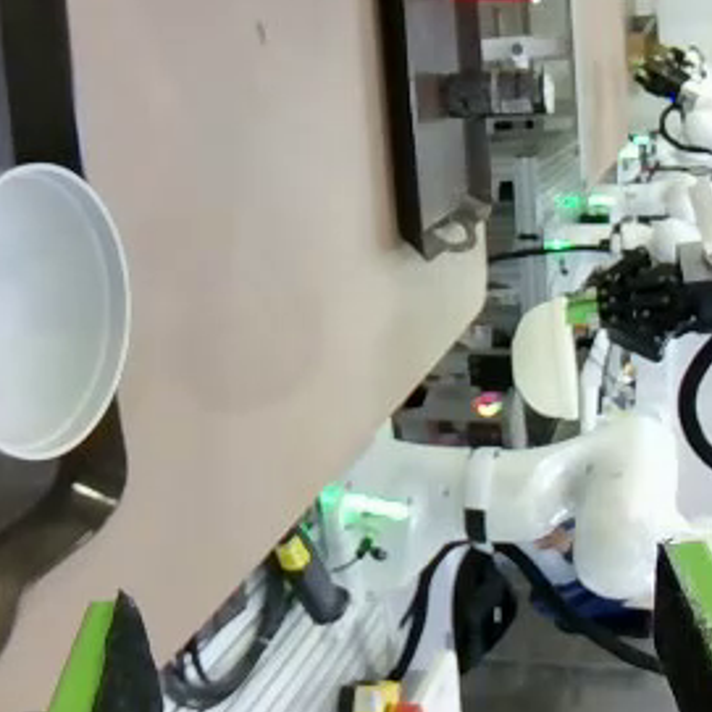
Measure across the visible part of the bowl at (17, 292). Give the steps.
Physical span ≈ 10.9 cm
Edges: (14, 169), (14, 455)
Span in pixels = 455 - 169 = 286 px
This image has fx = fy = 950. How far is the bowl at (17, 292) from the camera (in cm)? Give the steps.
Depth = focal length · physical span / span in pixels = 950 · 10.9 / 286 = 36.2 cm
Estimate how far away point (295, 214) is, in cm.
70.5
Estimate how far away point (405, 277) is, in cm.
91.8
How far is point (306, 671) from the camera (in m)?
1.006
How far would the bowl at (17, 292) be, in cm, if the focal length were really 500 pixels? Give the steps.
Depth = focal length · physical span / span in pixels = 500 · 10.9 / 286 = 19.1 cm
